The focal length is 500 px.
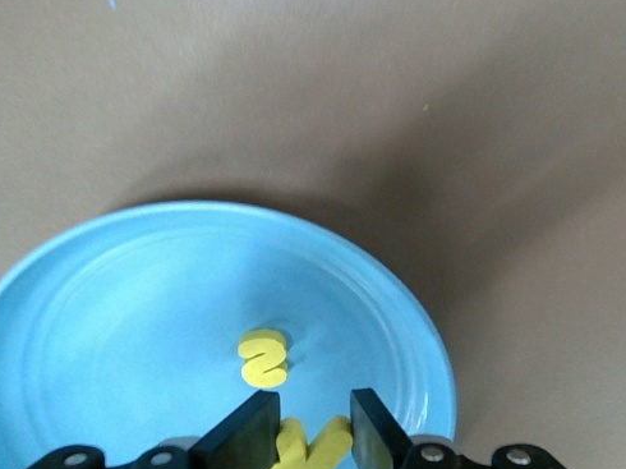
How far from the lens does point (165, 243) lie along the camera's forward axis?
0.195 meters

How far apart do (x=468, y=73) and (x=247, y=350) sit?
14.1cm

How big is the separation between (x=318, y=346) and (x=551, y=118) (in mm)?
133

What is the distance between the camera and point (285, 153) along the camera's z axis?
0.631 feet

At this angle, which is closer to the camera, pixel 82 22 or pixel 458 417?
pixel 82 22

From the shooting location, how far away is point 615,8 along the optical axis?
6.80 inches

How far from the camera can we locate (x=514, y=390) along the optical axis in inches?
9.04

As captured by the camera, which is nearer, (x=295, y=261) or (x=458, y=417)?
(x=295, y=261)

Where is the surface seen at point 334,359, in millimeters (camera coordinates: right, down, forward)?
(9, 54, 215)

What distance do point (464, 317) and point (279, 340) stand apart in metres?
0.082

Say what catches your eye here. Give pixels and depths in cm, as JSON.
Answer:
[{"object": "blue plate", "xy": [100, 321], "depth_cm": 21.0}]

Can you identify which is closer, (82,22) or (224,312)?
(82,22)

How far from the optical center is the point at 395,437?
12.2cm

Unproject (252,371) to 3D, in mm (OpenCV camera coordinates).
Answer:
(-25, 57, 211)

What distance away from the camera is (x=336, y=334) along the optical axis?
210 mm

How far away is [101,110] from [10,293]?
75 mm

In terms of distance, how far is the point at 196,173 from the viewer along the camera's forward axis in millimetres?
195

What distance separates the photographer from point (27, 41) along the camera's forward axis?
0.591 feet
